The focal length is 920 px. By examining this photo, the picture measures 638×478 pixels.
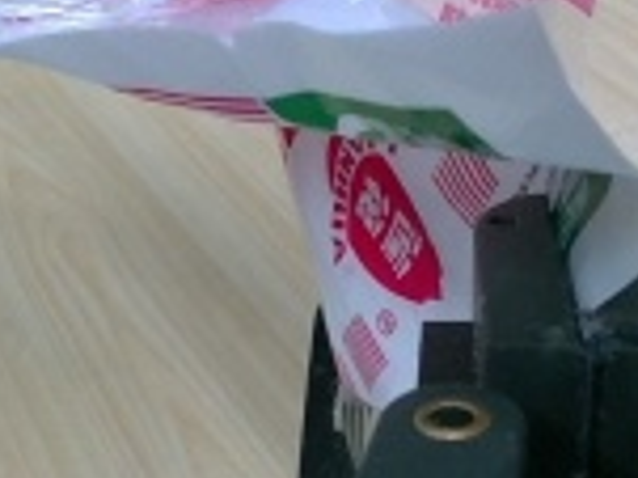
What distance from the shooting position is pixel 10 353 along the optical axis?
343 millimetres

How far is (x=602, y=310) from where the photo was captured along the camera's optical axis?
8.7cm

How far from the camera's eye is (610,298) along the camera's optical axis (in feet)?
0.291

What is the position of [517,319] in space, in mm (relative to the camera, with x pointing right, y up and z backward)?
(18, -7, -82)

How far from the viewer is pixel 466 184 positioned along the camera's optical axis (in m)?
0.120

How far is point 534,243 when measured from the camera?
99 mm

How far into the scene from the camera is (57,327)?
342 mm

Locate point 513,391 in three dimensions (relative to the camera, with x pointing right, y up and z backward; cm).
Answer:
(1.7, -1.3, -7.9)

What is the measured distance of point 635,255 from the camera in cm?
9.0

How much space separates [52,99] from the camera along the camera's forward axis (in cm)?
42.3

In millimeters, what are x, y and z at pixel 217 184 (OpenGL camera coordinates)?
(-36, 21, -355)

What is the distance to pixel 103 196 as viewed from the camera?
0.374 metres
